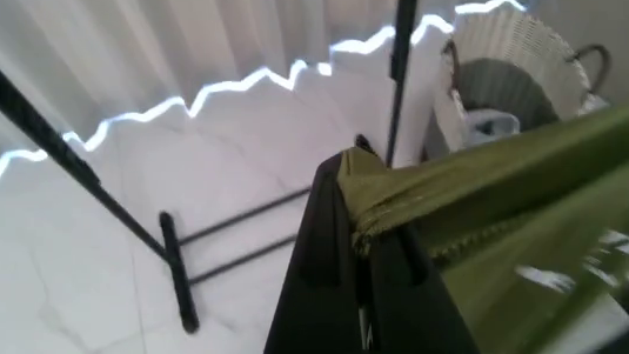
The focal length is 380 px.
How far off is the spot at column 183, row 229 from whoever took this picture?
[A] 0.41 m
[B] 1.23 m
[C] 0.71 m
B
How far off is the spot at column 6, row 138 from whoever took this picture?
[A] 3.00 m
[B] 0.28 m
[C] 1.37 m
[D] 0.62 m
C
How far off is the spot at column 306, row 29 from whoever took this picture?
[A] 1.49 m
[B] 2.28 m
A
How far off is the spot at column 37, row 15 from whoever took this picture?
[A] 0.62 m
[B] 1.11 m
B
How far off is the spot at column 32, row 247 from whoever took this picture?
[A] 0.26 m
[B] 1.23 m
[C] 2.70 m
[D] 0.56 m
B
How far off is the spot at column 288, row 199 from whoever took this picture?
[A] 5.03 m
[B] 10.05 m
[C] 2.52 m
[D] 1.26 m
D
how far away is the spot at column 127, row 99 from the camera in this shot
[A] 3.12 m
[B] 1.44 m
B
